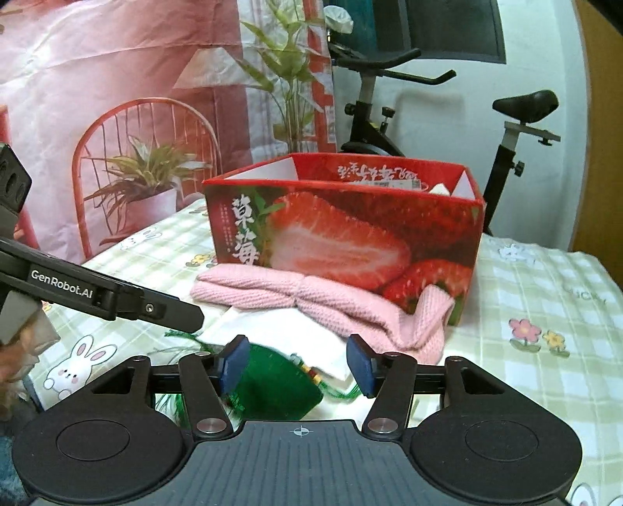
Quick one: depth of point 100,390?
63 mm

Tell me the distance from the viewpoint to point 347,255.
282 mm

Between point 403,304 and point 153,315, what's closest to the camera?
point 153,315

